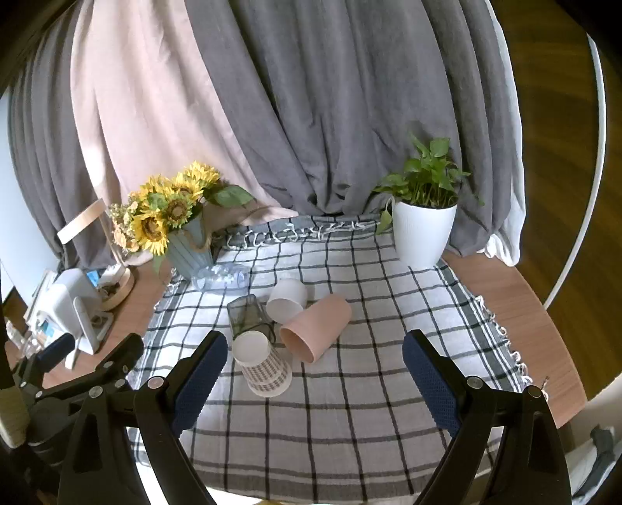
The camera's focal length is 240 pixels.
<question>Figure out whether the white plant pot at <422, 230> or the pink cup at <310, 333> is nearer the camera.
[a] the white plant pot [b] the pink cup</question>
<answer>b</answer>
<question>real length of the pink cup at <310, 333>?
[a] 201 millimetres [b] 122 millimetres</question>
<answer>b</answer>
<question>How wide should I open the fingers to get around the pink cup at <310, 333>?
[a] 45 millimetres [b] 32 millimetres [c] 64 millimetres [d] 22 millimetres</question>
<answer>c</answer>
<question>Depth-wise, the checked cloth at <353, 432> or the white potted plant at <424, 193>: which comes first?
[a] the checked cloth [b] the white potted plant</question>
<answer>a</answer>
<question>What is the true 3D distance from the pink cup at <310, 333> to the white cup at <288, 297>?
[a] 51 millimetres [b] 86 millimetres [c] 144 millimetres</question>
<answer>b</answer>
